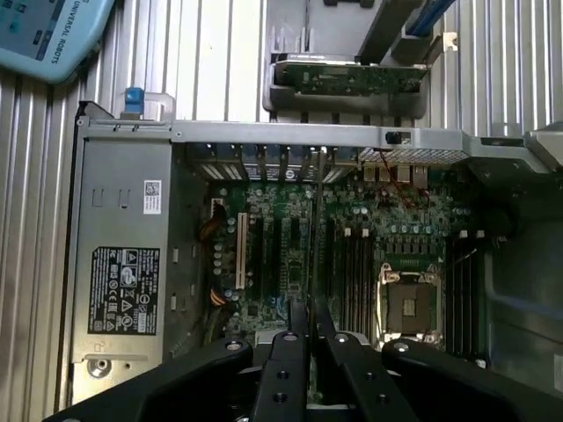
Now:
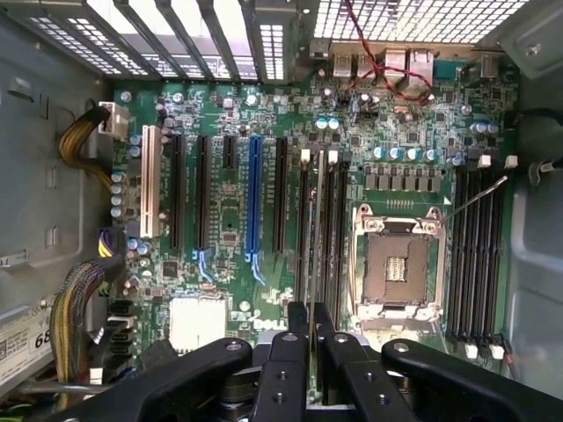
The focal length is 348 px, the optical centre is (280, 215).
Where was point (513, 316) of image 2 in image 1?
[490, 338]
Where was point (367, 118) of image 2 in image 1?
[385, 205]
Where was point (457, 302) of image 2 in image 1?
[452, 330]
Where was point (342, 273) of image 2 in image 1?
[372, 311]
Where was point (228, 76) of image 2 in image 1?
[294, 179]
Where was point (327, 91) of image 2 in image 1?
[360, 190]
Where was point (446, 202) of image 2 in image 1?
[440, 261]
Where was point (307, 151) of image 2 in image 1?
[349, 229]
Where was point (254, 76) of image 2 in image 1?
[312, 179]
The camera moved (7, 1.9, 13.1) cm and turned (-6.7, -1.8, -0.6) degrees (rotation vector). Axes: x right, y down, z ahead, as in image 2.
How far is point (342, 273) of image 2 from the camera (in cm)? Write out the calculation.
Match in image 1: (372, 311)
Lens distortion: small
With the camera's turn undone = (372, 311) rotated by (6.7, 1.8, 0.6) degrees = (381, 270)
Disparity in x = 381 − 342 = 39 px
Pixels from centre = 381 − 280 = 101 px
Depth = (focal length × move right − pixels from centre × move ahead) / disparity = (348 × 7 − 101 × 13.1) / 39 = (2436 − 1323.1) / 39 = 1112.9 / 39 = 28.5 cm
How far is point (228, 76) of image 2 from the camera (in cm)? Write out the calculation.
Match in image 1: (294, 179)
Lens distortion: small
With the camera's turn undone = (294, 179) rotated by (6.7, 1.8, 0.6) degrees = (306, 137)
Disparity in x = 306 − 228 = 78 px
Pixels from centre = 306 − 280 = 26 px
Depth = (focal length × move right − pixels from centre × move ahead) / disparity = (348 × 7 − 26 × 13.1) / 78 = (2436 − 340.6) / 78 = 2095.4 / 78 = 26.9 cm
